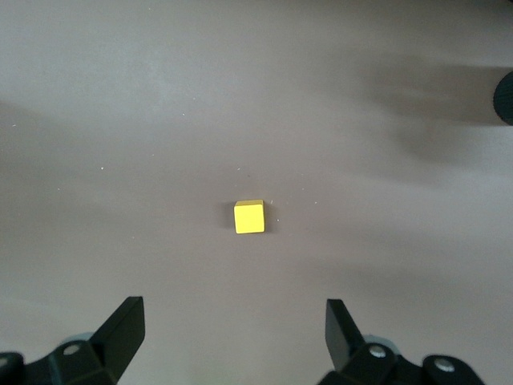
How far forward, along the gripper's axis, is the block seen at (248, 212) from the tips of the jaws?

380 mm

